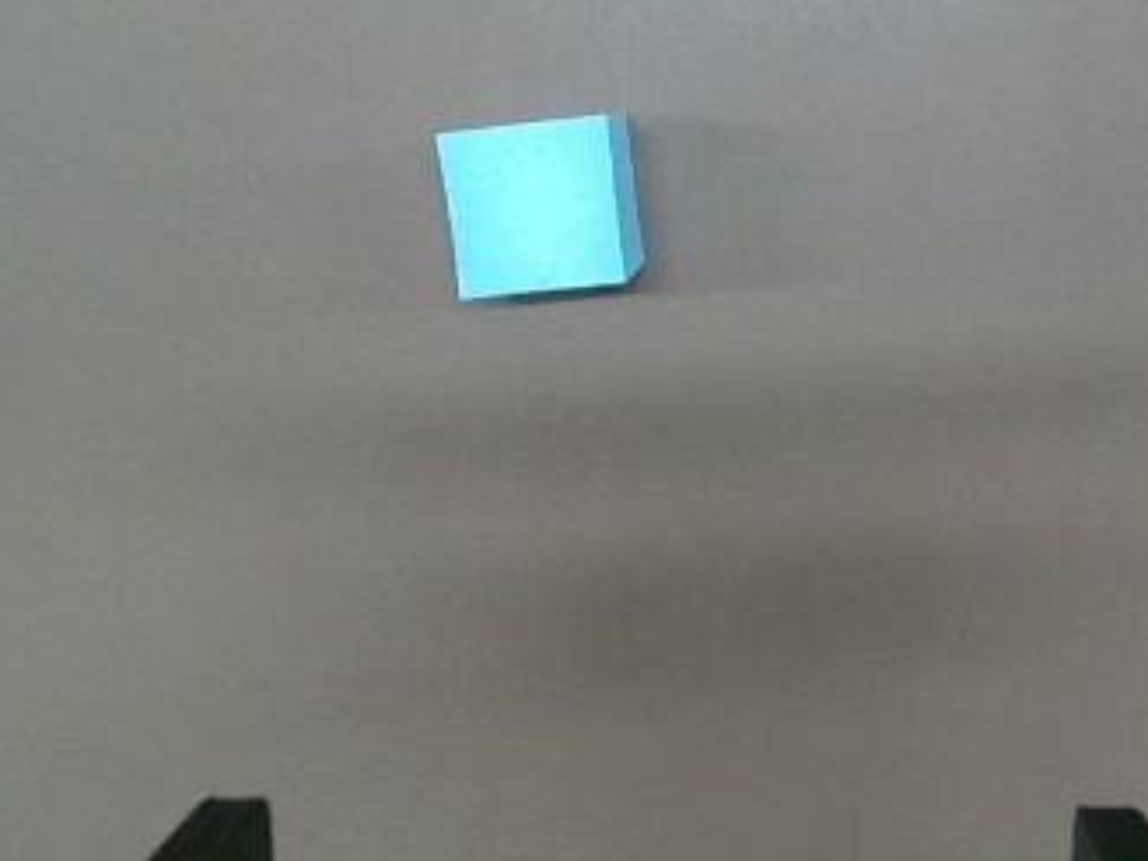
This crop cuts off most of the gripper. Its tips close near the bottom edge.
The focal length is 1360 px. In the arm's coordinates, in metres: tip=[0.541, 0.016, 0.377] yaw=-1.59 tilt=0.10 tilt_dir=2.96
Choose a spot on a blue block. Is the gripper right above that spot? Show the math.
Blue block: pixel (540, 208)
Spot straight below the gripper: (752, 300)
Gap right in the image ≈ -0.074 m
Gap up in the image ≈ 0.044 m
Image right, in the arm's axes = (cos(yaw), sin(yaw)) = (cos(-1.59), sin(-1.59)) = (-0.019, -1.000)
Image up, in the arm's axes = (-sin(yaw), cos(yaw)) = (1.000, -0.019)
Move = gap right * image right + gap up * image up = -0.074 * (-0.019, -1.000) + 0.044 * (1.000, -0.019) = (0.045, 0.073) m
Goal = tip + move = (0.541, 0.016) + (0.045, 0.073) = (0.586, 0.089) m
Distance to move = sqrt(0.045^2 + 0.073^2) = 0.086 m
Lined up (within 0.02 m)? 0.086 >= 0.02, so no
